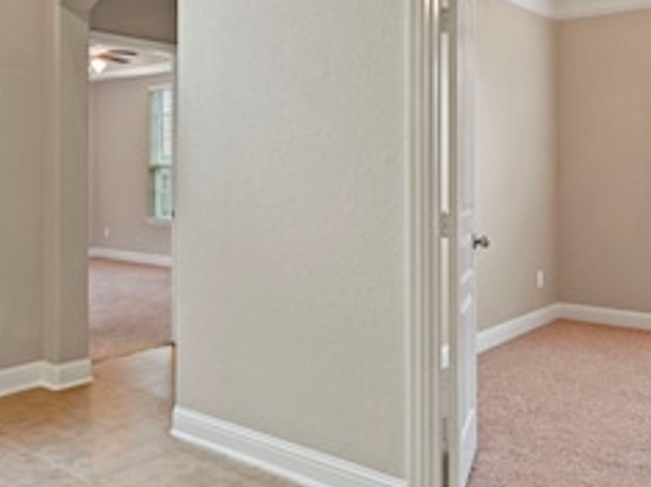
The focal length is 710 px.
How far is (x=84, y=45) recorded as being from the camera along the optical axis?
399cm

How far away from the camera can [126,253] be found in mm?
9813

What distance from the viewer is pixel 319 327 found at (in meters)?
2.79

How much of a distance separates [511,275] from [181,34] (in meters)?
3.21

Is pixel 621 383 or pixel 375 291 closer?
pixel 375 291

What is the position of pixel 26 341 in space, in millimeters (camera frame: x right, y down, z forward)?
(-1685, 534, 4005)

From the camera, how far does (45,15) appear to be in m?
3.91

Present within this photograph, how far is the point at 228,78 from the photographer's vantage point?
3.01 m

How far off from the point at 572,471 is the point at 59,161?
9.92 ft

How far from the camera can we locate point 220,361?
3.14 m

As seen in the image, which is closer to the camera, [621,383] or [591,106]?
[621,383]

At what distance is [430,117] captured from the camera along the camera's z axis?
2.43m

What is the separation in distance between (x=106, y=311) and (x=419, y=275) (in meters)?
4.52

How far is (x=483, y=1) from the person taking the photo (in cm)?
491

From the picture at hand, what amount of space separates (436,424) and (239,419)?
0.93 meters

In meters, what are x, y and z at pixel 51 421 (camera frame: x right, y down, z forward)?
(-1.34, 0.85, 3.51)

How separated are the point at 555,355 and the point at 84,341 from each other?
3041 millimetres

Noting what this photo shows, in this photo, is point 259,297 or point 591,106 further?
point 591,106

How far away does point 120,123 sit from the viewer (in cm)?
974

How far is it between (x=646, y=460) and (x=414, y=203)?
5.37ft

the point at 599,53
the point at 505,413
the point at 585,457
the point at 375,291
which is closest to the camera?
the point at 375,291

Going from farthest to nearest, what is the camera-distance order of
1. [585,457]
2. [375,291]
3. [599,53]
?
[599,53]
[585,457]
[375,291]

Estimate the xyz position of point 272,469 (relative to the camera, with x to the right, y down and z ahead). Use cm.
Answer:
(-22, 90, 296)
